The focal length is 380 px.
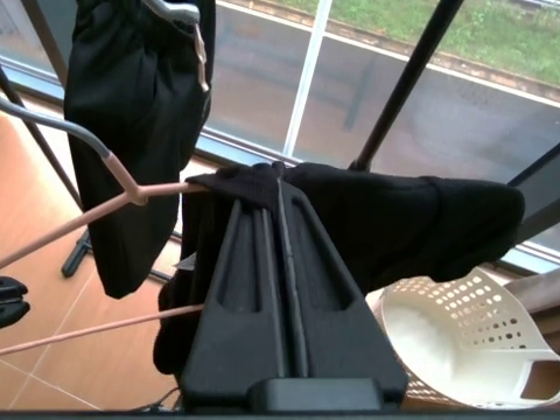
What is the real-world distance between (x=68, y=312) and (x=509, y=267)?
4.674ft

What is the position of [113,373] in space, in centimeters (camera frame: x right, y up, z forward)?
(-50.0, -49.3, 107.5)

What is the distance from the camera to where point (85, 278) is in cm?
121.3

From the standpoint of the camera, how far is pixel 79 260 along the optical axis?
123.7 centimetres

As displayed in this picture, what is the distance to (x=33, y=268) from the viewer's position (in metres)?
1.180

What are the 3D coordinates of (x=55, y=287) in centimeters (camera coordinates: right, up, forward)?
(-74.4, -25.8, 116.6)

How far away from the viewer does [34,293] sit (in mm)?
1150

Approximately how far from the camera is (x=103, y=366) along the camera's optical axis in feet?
3.538

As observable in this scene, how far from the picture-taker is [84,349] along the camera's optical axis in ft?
3.578

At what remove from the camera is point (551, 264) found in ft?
4.247

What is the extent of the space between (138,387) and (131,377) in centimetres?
3.7

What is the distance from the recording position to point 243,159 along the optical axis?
1525 mm

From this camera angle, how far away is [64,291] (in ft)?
3.833

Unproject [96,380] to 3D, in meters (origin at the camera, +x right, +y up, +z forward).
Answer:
(-0.546, -0.509, 1.057)
